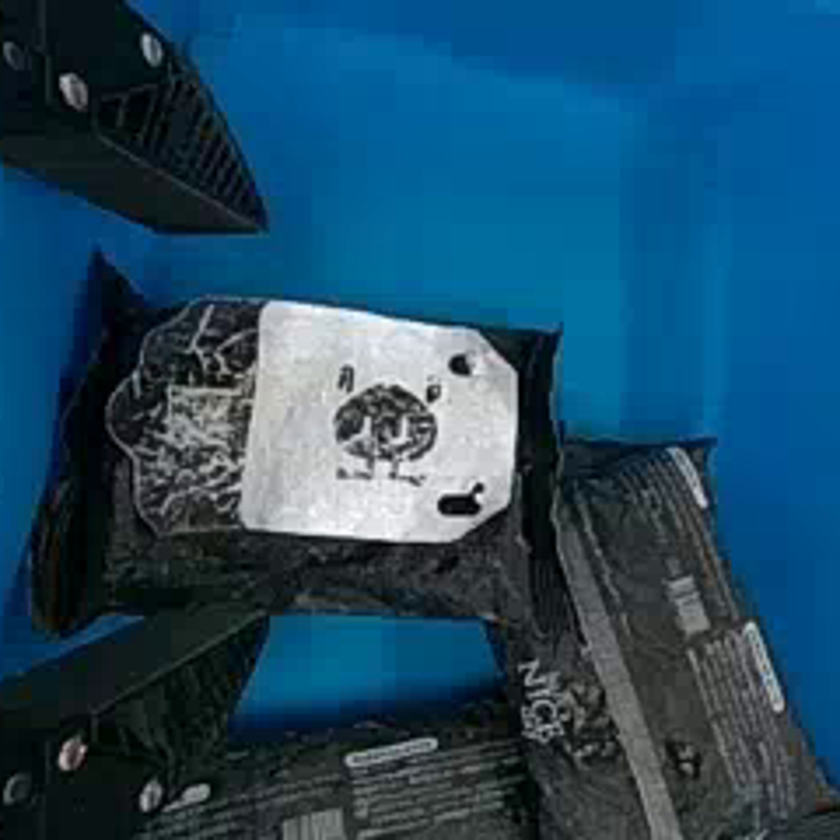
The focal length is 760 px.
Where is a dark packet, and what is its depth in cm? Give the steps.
Pixel: (666, 747)
Edge pixels: (508, 691), (759, 630)
Apparent span = sqrt((759 - 508)**2 + (691 - 630)**2) = 258 px
Real span ~ 6.8 cm
Distance = focal length * real span / apparent span = 760 * 6.8 / 258 = 20.0 cm
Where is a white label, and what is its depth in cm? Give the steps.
Pixel: (379, 463)
Edge pixels: (253, 414), (517, 443)
Apparent span = sqrt((517 - 253)**2 + (443 - 414)**2) = 266 px
Real span ~ 6.4 cm
Distance = focal length * real span / apparent span = 760 * 6.4 / 266 = 18.3 cm
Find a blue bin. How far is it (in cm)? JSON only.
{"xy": [642, 173], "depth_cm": 26.0}
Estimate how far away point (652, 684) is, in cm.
19.5
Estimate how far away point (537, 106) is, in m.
0.246
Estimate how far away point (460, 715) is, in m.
0.213
